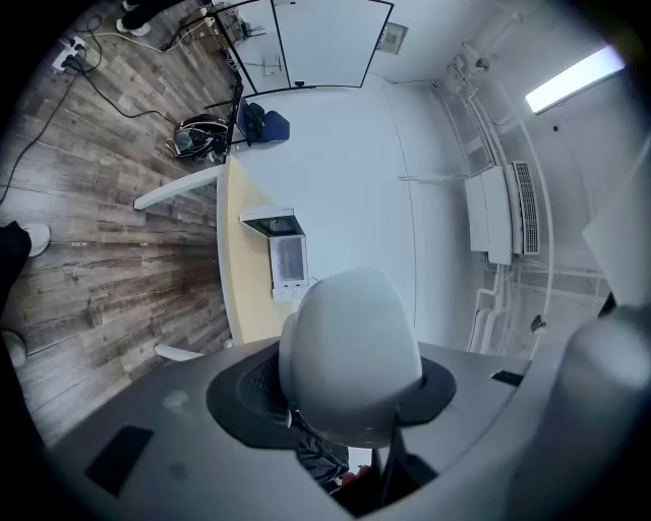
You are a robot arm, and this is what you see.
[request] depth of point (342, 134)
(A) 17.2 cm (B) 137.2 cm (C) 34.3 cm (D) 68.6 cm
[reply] B
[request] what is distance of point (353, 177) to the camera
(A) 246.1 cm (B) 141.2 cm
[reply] B
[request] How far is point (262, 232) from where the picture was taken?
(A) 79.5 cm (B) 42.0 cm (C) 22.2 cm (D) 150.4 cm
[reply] A
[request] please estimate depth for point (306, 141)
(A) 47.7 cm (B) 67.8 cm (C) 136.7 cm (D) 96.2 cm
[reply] C
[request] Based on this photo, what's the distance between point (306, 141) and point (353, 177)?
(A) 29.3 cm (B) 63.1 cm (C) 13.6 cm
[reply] B
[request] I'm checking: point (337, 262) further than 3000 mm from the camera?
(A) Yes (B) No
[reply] B
